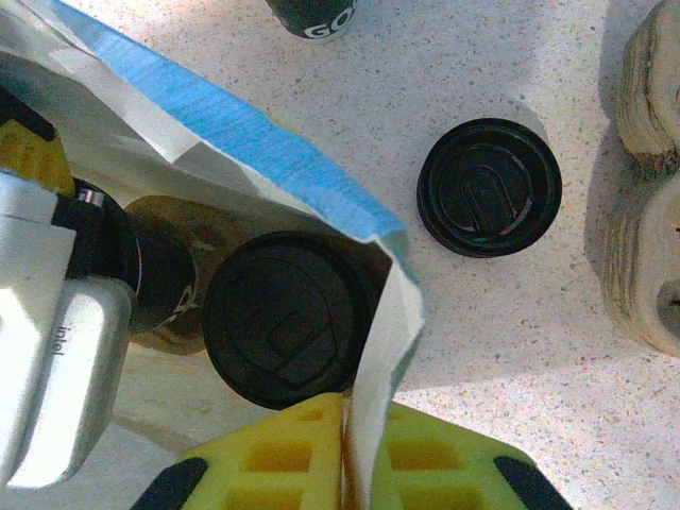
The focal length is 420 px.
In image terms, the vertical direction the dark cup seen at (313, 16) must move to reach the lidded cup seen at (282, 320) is down.
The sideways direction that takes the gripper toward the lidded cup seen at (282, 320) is left.
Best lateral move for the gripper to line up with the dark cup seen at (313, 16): left.
